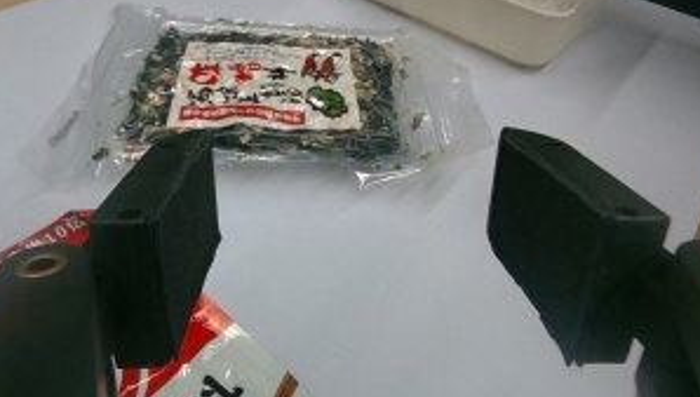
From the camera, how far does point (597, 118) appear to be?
383 mm

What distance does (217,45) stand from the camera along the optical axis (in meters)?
0.367

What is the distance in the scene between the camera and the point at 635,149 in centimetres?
36.3

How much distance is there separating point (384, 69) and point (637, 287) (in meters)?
0.313

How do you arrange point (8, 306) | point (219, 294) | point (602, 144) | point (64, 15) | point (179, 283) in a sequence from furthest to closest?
1. point (64, 15)
2. point (602, 144)
3. point (219, 294)
4. point (179, 283)
5. point (8, 306)

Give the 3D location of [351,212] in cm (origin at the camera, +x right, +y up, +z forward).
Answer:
(0.0, -0.8, 29.2)

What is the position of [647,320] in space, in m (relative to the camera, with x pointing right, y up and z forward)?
(0.043, -0.018, 0.076)

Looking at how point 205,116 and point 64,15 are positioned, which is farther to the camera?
point 64,15

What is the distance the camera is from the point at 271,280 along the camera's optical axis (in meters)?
0.254

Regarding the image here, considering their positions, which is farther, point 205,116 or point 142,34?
point 142,34

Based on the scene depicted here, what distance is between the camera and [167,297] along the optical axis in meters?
0.076

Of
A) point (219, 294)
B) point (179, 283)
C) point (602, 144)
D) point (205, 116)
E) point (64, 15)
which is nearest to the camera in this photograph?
point (179, 283)

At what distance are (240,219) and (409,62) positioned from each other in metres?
0.182

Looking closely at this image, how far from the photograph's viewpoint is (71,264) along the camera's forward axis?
70 millimetres

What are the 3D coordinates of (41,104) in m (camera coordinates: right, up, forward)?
(-0.204, 0.062, 0.324)

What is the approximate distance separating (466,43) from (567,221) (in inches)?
15.02

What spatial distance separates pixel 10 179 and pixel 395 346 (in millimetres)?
231

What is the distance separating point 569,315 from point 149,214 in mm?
68

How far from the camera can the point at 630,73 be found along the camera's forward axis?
434mm

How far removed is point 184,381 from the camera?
0.214 metres

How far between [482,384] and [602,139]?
218 millimetres

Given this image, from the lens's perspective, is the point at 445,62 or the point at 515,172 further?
the point at 445,62

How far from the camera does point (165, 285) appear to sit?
0.248 feet
